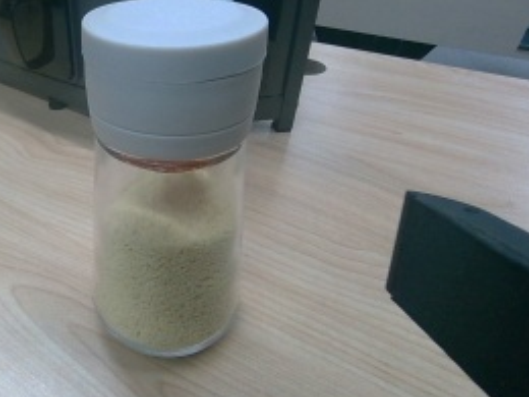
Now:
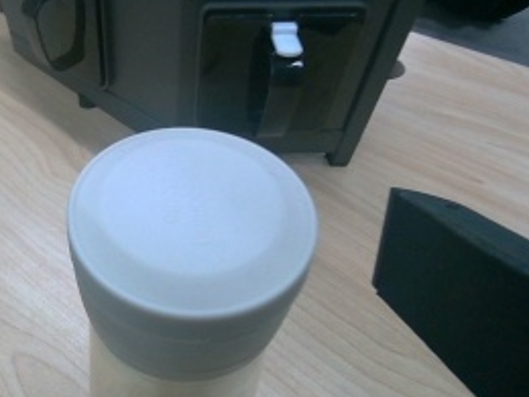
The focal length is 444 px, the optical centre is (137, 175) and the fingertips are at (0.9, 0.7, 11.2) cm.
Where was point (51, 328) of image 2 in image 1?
[47, 265]
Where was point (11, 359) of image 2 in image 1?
[10, 291]
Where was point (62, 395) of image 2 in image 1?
[64, 312]
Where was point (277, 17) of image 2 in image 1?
out of view
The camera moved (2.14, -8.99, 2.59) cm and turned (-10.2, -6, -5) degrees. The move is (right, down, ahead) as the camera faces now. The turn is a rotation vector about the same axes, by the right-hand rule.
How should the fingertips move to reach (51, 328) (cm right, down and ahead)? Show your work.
Same point in image 1: (47, 265)
Lens distortion: small
Corrected for the turn = (47, 265) rotated by (10.2, 6, 5) degrees = (92, 178)
Disparity in y = 178 − 328 = -150 px
Pixels from centre = 178 − 175 = 3 px
Depth = (focal length × move down − pixels from centre × move ahead) / disparity = (444 × (-8.99) − 3 × 2.59) / (-150) = (-3991.56 − 7.77) / (-150) = -3999.33 / (-150) = 26.7 cm
Right of the camera = (x − centre x) × depth / focal length = (51 − 137) × 26.7 / 444 = -5.2 cm
Down from the camera = (y − centre y) × depth / focal length = (328 − 175) × 26.7 / 444 = 9.2 cm
From the fingertips = (right, down, depth) − fingertips = (-5.2, 9.2, 26.7) − (0.9, 0.7, 11.2) = (-6.1, 8.5, 15.5) cm
Between the fingers? no
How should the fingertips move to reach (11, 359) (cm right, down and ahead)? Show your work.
Same point in image 1: (10, 291)
Lens distortion: small
Corrected for the turn = (10, 291) rotated by (10.2, 6, 5) degrees = (56, 199)
Disparity in y = 199 − 359 = -160 px
Pixels from centre = 199 − 175 = 24 px
Depth = (focal length × move down − pixels from centre × move ahead) / disparity = (444 × (-8.99) − 24 × 2.59) / (-160) = (-3991.56 − 62.16) / (-160) = -4053.72 / (-160) = 25.3 cm
Right of the camera = (x − centre x) × depth / focal length = (11 − 137) × 25.3 / 444 = -7.2 cm
Down from the camera = (y − centre y) × depth / focal length = (359 − 175) × 25.3 / 444 = 10.5 cm
From the fingertips = (right, down, depth) − fingertips = (-7.2, 10.5, 25.3) − (0.9, 0.7, 11.2) = (-8.1, 9.8, 14.1) cm
Between the fingers? no
